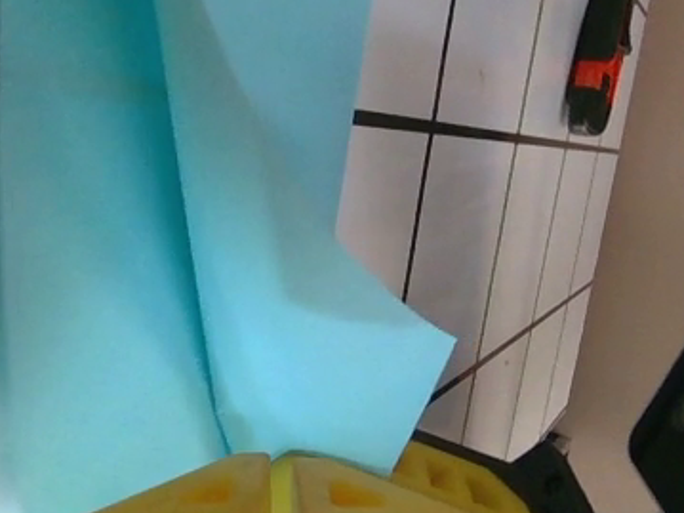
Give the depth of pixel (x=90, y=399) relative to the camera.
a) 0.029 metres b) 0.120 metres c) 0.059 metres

b)

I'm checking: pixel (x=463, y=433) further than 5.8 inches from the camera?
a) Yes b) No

a)

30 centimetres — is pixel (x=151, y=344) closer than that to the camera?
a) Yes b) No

a)

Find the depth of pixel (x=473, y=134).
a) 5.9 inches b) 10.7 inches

b)

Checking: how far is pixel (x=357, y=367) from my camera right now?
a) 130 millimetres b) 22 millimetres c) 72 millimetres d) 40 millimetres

a)

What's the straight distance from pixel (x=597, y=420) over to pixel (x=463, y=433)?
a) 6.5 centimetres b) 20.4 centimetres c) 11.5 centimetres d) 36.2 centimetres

d)

